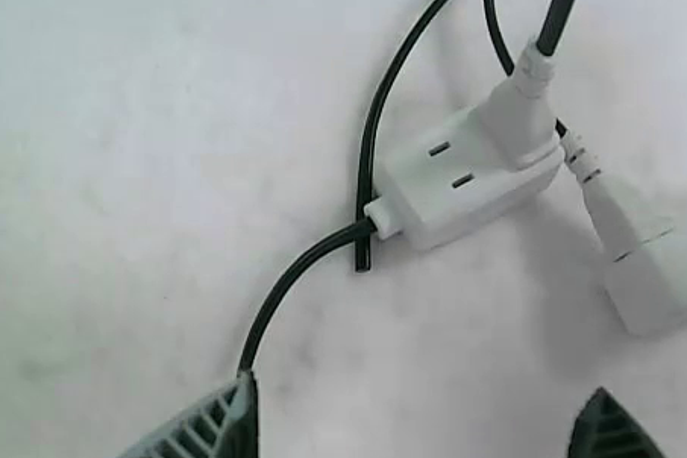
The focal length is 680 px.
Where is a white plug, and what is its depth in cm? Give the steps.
Position in the image: (490, 156)
Edges: (380, 236), (550, 106)
Apparent size = √((550 - 380)² + (236 - 106)²) = 214 px
Real size ≈ 5.5 cm
Distance = focal length · real size / apparent size = 680 · 5.5 / 214 = 17.5 cm
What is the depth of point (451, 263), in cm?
20.2
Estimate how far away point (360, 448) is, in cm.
18.8
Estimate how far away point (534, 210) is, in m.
0.21
